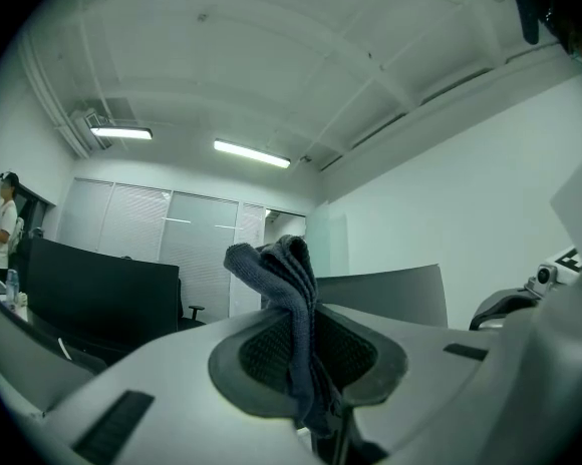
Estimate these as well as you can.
Along the viewing direction, how far away is point x=201, y=179 in m?
around 2.32 meters
Guess how far point x=302, y=284 is from the lens. Give it in m.
around 0.10 meters
Let me know the depth of point x=352, y=103. Give it in m.
around 1.77 meters
For the log: distance between point x=428, y=274 and point x=188, y=147 in m?
around 3.41 meters
For the log: distance between point x=201, y=179 and point x=352, y=103 in m?
around 2.73 meters
Please compare point x=188, y=147 and point x=428, y=274 and say which is nearer to the camera.
point x=428, y=274
What distance is point x=336, y=201 from the camera at in m?
around 2.67 meters
